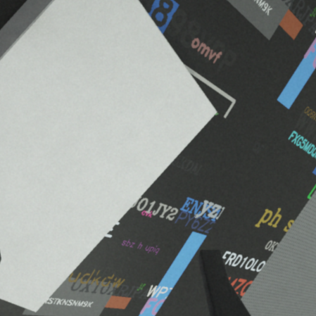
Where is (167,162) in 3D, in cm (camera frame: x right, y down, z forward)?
(0.7, 0.3, 32.5)

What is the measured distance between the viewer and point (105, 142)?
283 mm

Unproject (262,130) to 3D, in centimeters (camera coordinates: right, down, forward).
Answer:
(11.1, -2.9, 43.6)

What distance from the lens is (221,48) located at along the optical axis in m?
0.354

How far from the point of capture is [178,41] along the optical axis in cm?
32.5

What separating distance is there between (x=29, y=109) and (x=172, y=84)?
10.8 cm

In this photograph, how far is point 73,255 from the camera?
31.3 centimetres

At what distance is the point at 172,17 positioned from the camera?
311mm

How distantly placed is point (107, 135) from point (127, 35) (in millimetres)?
70

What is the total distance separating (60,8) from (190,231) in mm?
291

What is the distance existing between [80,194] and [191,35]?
15.7 cm

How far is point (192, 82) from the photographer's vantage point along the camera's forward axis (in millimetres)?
304

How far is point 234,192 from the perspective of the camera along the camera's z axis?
45.8cm

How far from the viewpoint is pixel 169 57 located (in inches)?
11.08

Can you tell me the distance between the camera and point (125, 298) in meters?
0.434

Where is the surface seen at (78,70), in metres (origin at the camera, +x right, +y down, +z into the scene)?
(-0.050, -0.056, 0.246)
